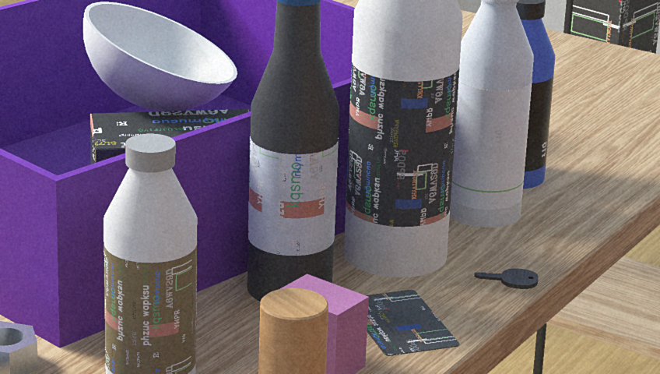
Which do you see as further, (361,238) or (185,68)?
(185,68)

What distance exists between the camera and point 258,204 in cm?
130.8

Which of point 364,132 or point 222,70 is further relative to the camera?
point 222,70

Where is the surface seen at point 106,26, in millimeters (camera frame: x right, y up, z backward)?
(-173, 124, -1483)

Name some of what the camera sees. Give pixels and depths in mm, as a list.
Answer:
- card (405, 324): 1309 mm
- key (513, 278): 1374 mm

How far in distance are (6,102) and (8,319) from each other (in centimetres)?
30.3

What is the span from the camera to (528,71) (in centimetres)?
142.4

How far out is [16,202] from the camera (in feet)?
4.105

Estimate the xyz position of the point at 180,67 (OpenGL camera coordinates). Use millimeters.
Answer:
(-117, 94, -1504)

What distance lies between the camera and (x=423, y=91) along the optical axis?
52.01 inches

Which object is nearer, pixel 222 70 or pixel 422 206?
pixel 422 206

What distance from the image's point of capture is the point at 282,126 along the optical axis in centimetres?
127.4

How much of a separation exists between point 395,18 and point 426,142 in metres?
0.093

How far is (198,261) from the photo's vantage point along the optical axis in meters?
1.335

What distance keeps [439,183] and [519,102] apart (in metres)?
0.111

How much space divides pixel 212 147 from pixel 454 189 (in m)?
0.235

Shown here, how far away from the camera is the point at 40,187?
1228 millimetres

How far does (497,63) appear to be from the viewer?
4.621 ft
